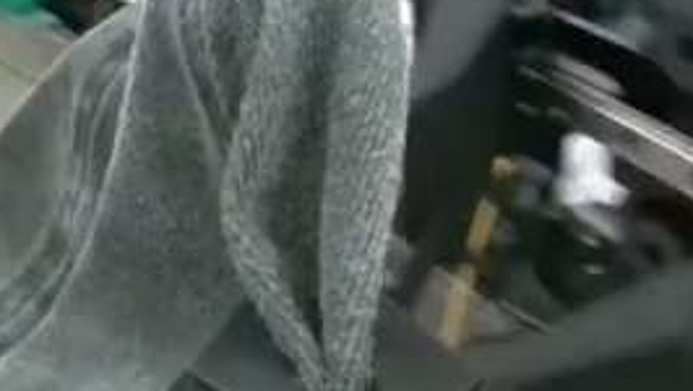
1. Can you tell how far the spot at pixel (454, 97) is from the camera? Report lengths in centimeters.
21cm
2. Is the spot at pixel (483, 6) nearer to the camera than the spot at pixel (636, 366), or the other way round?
the spot at pixel (636, 366)
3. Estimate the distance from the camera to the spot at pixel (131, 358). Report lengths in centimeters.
12cm
